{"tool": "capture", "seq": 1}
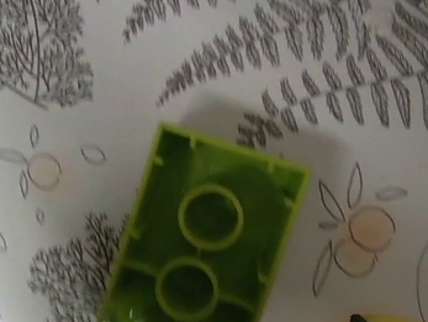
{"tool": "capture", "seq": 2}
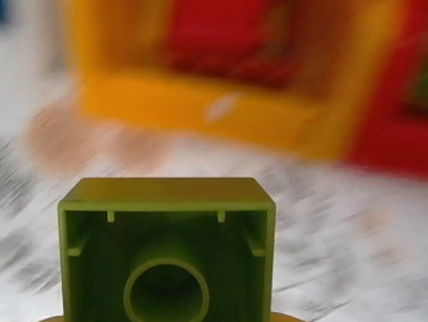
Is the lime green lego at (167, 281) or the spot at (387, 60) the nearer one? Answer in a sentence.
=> That would be the lime green lego at (167, 281).
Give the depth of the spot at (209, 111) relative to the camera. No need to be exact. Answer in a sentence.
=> I'd say 21 cm.
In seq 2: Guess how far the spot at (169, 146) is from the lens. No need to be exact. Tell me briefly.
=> Maybe 25 cm.
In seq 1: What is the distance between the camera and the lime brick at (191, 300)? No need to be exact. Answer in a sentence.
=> The lime brick at (191, 300) sits about 10 cm away.
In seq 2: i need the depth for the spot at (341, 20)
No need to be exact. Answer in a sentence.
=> It's roughly 19 cm from the lens.
